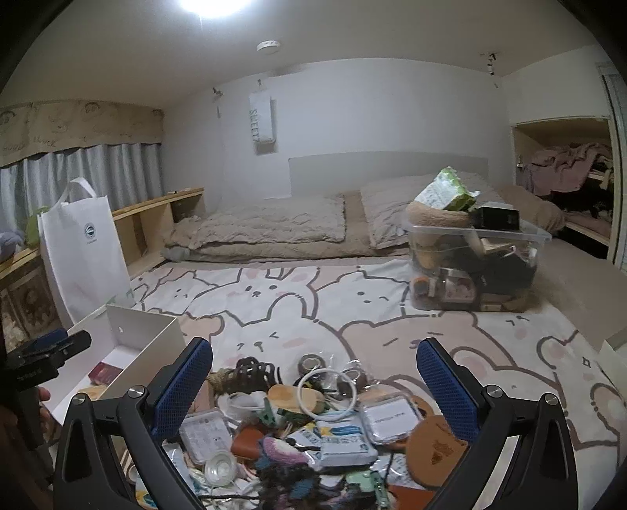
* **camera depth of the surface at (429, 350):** 9.4 centimeters
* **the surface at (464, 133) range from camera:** 100.4 centimeters
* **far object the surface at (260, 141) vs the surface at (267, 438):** the surface at (260, 141)
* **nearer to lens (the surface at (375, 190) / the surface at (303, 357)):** the surface at (303, 357)
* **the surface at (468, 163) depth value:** 106.7 centimeters
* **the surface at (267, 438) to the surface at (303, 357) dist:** 18.5 centimeters
